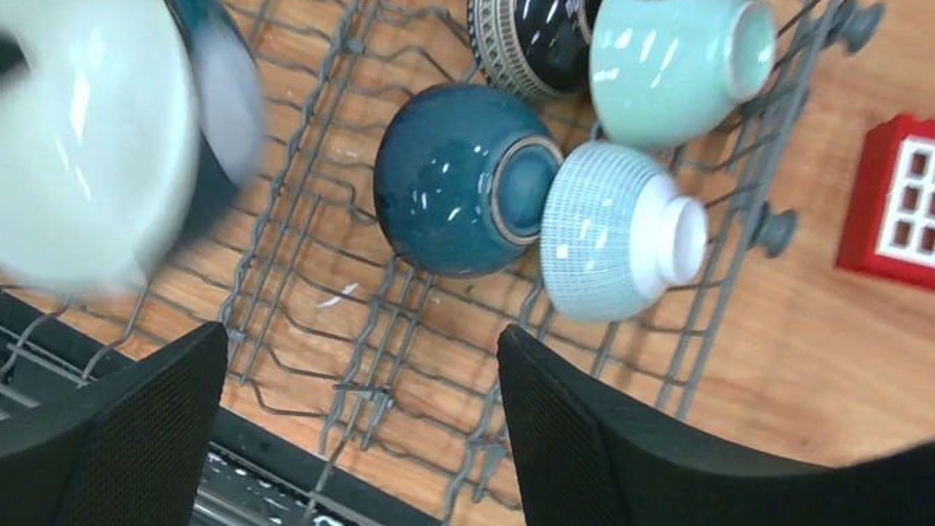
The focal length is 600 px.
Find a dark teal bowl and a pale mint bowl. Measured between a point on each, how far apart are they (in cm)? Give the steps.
Dark teal bowl: at (454, 199), depth: about 32.2 cm
Pale mint bowl: at (667, 53), depth: about 32.2 cm
Gap in the image plane: about 14.1 cm
Depth gap = 32.2 - 32.2 = 0.0 cm
Total distance = sqrt(gap in the image plane^2 + depth gap^2) = sqrt(14.1^2 + 0.0^2) = 14.1 cm
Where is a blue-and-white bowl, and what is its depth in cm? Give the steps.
Location: (613, 235)
Edges: (616, 320), (631, 149)
Apparent size = sqrt((631 - 616)^2 + (320 - 149)^2) = 172 px
True size: about 9.8 cm
Distance from the camera = focal length * true size / apparent size = 600 * 9.8 / 172 = 34.2 cm
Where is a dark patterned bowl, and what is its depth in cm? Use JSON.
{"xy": [530, 11], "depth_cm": 34.0}
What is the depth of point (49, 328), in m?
0.471
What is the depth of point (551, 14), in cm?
33.9
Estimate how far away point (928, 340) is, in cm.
37.6
